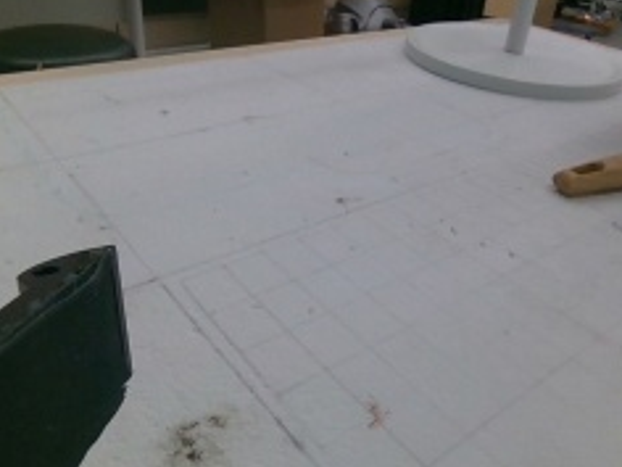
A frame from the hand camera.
> What's the range from the camera to the point at (x=575, y=259)?
A. 128 mm B. 262 mm
B
> Range to the point at (x=317, y=43)?
A. 1029 mm B. 551 mm
B
> For my depth test, please say which of the point at (x=438, y=138) and the point at (x=383, y=212) is the farther object.
A. the point at (x=438, y=138) B. the point at (x=383, y=212)
A
> Depth to the point at (x=336, y=238), please.
A. 801 mm B. 152 mm C. 460 mm D. 265 mm
D
> What's the depth of the point at (x=196, y=43) in this frame?
A. 532 mm B. 2570 mm C. 5650 mm D. 1169 mm
B
> Measure how far the point at (x=575, y=259) and the point at (x=383, y=212) are from each other.
A. 94 mm B. 58 mm
A
> Any idea how far the point at (x=336, y=238) is from the point at (x=504, y=220)?
A. 91 mm B. 396 mm C. 44 mm D. 190 mm
A
> What distance is the point at (x=504, y=220) from the camera at?
A. 575 mm B. 73 mm C. 288 mm D. 145 mm
C
